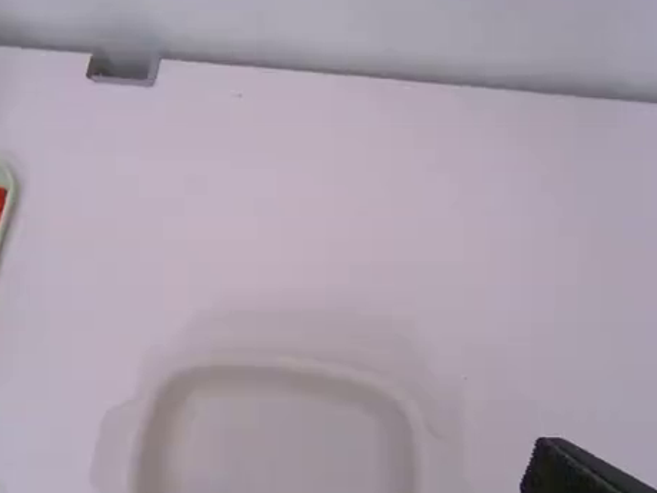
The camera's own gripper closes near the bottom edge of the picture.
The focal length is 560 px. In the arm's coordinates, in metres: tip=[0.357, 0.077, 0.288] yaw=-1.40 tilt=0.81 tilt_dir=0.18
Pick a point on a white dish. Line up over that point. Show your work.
White dish: at (278, 469)
Going straight down, the gripper lands at: (272, 476)
Error right in the picture ≈ 0.004 m
Error up in the picture ≈ 0.005 m
Picture right, in the arm's axes = (cos(yaw), sin(yaw)) = (cos(-1.40), sin(-1.40)) = (0.170, -0.985)
Picture up, in the arm's axes = (-sin(yaw), cos(yaw)) = (0.985, 0.170)
Move = error right · picture right + error up · picture up = 0.004 · (0.170, -0.985) + 0.005 · (0.985, 0.170) = (0.006, -0.003) m
New position = tip + move = (0.357, 0.077) + (0.006, -0.003) = (0.363, 0.074) m
Length of the move = √(0.006² + (-0.003)²) = 0.007 m
Lined up before moving (within 0.02 m)? 0.007 < 0.02, so yes
